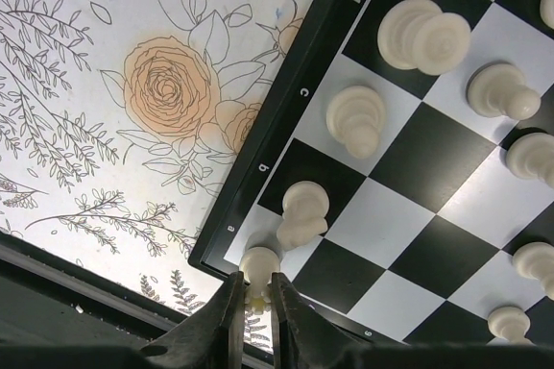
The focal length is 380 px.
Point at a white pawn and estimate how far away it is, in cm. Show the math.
Pixel: (498, 91)
Endpoints: (468, 87), (538, 94)
Span in the image = √((538 - 468)² + (94 - 87)²) = 70 px
Actual span ≈ 2.2 cm
Depth = focal length × actual span / span in the image = 380 × 2.2 / 70 = 11.9 cm
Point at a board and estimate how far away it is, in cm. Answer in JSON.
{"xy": [430, 216], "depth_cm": 14.6}
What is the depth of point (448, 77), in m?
0.120
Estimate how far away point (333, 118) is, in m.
0.126
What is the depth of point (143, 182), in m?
0.176
